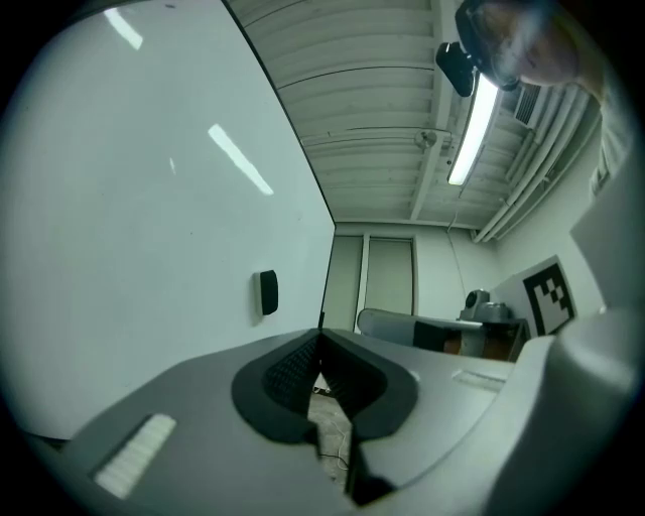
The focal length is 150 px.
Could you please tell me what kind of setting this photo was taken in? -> It was taken indoors, in a room with a large whiteboard and a white ceiling with exposed beams and pipes.
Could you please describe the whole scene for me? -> A gripper with dark, textured fingers is in the foreground, next to a large whiteboard with a dark and light eraser-like object on it. Behind it are a desk or table area with some equipment and a panel with a black and white marker. Part of a person wearing something dark on their head can be seen at the top right, near a bright ceiling light.
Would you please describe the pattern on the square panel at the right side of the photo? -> A blocky black and white marker pattern
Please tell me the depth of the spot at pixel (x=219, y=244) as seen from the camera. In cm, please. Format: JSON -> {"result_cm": 24.0}
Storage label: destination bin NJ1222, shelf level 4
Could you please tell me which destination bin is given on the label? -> Bin NJ1222
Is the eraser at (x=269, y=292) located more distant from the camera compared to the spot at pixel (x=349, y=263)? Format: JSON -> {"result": false}
